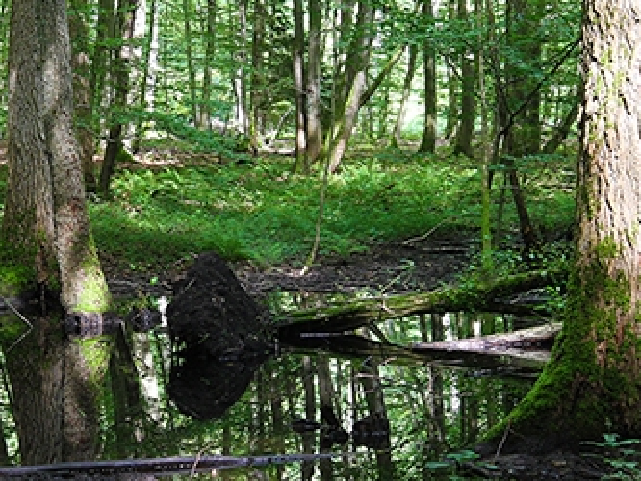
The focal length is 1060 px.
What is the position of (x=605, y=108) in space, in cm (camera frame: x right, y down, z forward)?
(170, -81, 685)

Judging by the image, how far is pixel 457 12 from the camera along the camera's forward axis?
2379 cm

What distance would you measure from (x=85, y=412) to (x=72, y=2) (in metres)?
9.50

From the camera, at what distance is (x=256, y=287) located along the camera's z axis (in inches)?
602

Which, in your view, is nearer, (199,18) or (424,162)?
(424,162)

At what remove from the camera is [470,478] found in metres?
6.96

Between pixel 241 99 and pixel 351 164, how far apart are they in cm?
1216

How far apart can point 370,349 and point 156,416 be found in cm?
318

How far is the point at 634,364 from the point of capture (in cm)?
695

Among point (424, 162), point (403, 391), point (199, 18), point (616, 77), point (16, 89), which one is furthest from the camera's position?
point (199, 18)

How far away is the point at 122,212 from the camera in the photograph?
59.4 feet

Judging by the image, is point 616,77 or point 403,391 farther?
point 403,391

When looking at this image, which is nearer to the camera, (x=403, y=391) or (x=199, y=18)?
(x=403, y=391)

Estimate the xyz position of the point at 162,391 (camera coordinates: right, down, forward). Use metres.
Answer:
(-1.49, 1.42, 9.90)

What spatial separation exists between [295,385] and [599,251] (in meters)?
3.95

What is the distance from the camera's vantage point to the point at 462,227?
766 inches

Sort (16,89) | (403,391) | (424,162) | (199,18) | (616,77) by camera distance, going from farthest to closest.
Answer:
(199,18) → (424,162) → (16,89) → (403,391) → (616,77)

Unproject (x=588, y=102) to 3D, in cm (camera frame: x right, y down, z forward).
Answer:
(162, -86, 694)

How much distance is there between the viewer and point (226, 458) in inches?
298

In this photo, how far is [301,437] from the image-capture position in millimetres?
8291

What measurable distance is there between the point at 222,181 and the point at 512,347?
1165cm

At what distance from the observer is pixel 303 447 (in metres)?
8.01

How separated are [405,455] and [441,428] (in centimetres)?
83
